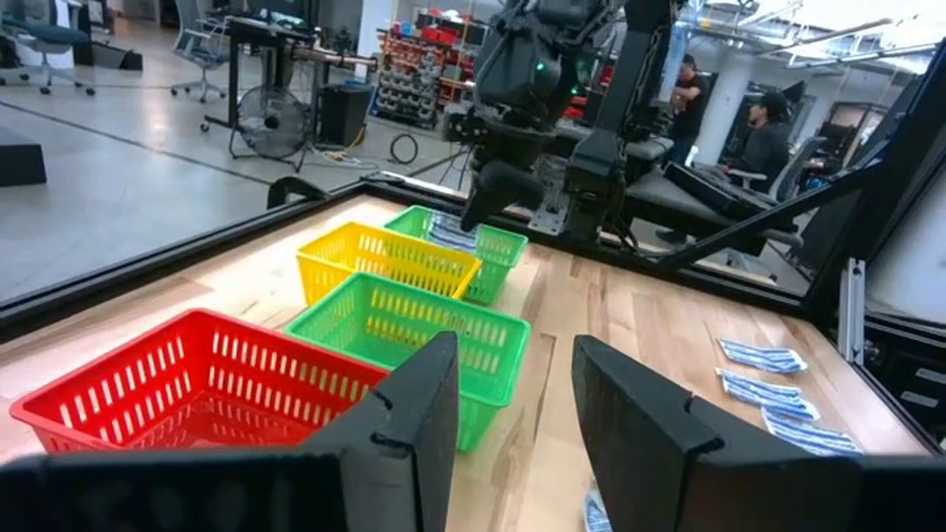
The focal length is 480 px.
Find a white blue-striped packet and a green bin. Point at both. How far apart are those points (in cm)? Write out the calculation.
White blue-striped packet: pixel (779, 398), depth ≈ 48.4 cm
Green bin: pixel (379, 316), depth ≈ 42.2 cm
Gap in the image plane ≈ 40.5 cm
Depth gap = 48.4 - 42.2 = 6.2 cm
Total distance = √(gap in the image plane² + depth gap²) = √(40.5² + 6.2²) = 41.0 cm
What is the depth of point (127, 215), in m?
2.15
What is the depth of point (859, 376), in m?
0.57
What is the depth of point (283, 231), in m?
0.60
